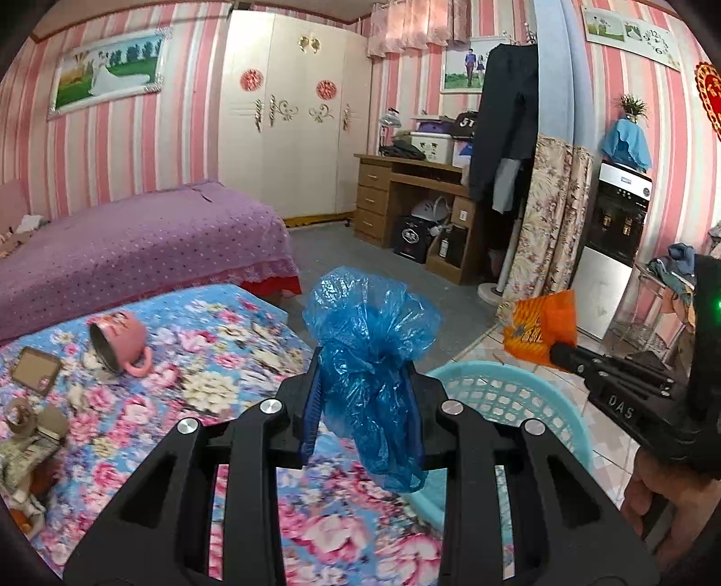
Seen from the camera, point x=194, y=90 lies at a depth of 6.0 ft.
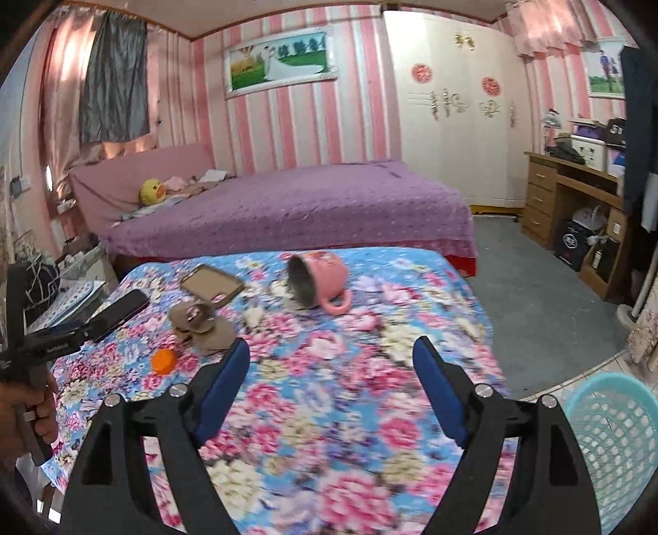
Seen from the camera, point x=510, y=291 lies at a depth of 3.6 ft.
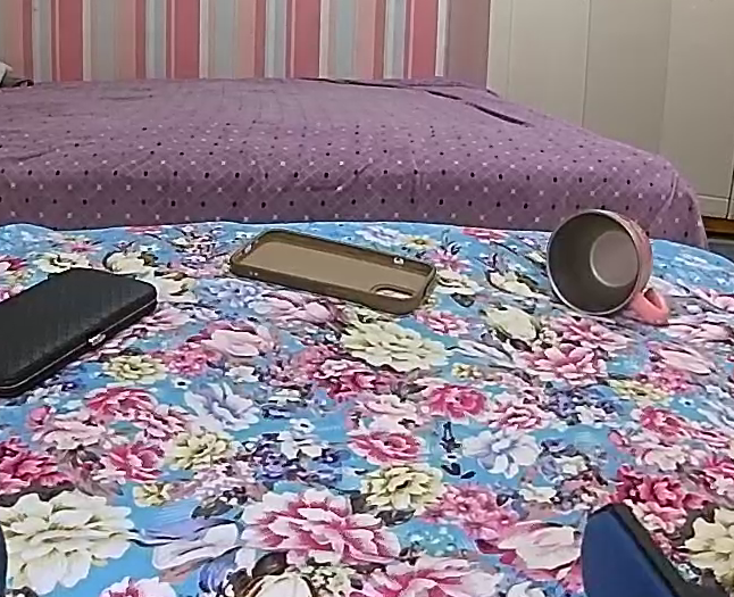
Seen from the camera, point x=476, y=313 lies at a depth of 1.6 ft.
